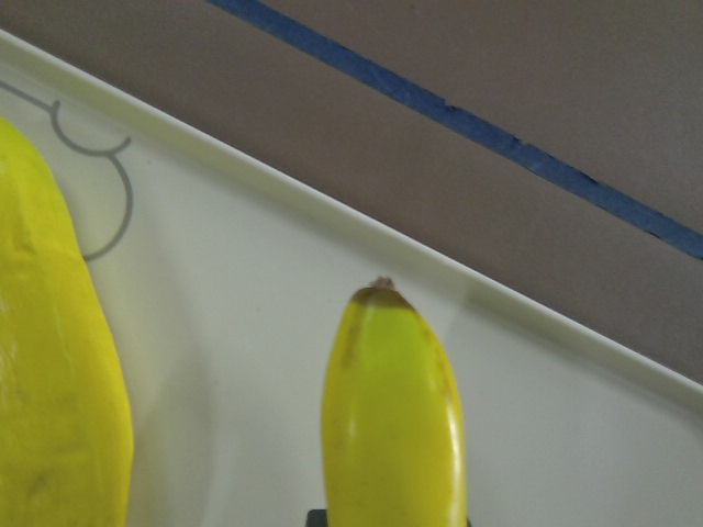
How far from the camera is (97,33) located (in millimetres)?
193

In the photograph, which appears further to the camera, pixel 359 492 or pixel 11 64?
pixel 11 64

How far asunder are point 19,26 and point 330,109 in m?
0.12

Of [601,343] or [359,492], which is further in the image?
[601,343]

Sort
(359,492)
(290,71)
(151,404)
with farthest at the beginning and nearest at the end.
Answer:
(290,71) → (151,404) → (359,492)

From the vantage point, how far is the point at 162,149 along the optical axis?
18.8 centimetres

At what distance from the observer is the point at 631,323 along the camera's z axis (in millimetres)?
195

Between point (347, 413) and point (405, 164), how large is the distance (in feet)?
0.35

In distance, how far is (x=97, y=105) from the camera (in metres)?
0.19

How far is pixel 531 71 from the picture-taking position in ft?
0.67

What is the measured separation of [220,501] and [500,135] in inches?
6.68

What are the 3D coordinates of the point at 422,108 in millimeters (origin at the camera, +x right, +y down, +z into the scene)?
(27, -62, 200)

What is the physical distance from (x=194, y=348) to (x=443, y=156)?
117 mm

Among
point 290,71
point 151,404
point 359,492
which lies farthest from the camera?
point 290,71

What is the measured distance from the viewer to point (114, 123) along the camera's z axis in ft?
0.61

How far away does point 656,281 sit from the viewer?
19.8cm

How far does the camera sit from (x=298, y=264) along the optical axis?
0.613 feet

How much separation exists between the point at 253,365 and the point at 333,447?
0.07m

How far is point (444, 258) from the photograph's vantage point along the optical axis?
186mm

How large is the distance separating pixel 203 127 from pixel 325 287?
7.5 cm

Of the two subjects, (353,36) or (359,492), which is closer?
(359,492)

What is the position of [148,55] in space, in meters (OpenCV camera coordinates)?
(-0.077, -0.080, 0.194)

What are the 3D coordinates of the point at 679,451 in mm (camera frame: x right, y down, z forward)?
(121, 69, 188)
